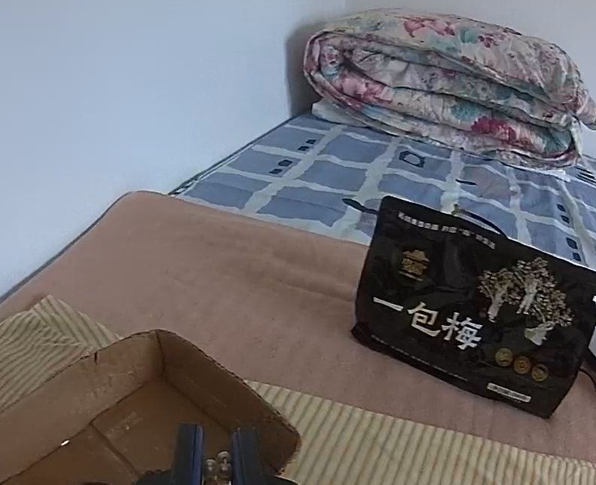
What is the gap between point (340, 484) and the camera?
0.325m

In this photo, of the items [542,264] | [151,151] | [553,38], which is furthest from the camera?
[553,38]

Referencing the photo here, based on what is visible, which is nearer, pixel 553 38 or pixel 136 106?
pixel 136 106

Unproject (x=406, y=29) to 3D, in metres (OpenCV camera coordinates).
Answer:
(0.275, -0.510, 1.011)

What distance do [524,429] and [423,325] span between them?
147 millimetres

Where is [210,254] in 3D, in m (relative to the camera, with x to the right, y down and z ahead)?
(-0.111, 0.015, 0.584)

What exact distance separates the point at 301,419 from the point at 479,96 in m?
0.939

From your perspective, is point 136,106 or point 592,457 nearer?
point 592,457

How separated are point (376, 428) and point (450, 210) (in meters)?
0.515

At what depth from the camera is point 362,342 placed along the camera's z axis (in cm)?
47.1

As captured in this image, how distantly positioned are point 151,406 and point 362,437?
183mm

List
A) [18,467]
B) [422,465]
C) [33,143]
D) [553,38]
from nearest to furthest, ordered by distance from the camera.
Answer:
[18,467]
[422,465]
[33,143]
[553,38]

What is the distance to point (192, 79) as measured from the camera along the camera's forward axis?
0.782 m

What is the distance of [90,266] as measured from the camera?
53.8 centimetres

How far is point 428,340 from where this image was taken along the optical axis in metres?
0.433

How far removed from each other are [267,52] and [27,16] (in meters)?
0.670

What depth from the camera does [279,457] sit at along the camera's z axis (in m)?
0.309

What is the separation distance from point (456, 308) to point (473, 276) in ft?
0.115

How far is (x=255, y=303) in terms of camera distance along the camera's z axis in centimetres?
51.1

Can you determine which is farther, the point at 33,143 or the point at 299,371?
the point at 33,143

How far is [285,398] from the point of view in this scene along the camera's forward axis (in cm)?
39.3

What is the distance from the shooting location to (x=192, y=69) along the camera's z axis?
77.3 cm

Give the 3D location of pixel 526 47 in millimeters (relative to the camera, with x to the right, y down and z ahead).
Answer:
(553, -470, 936)
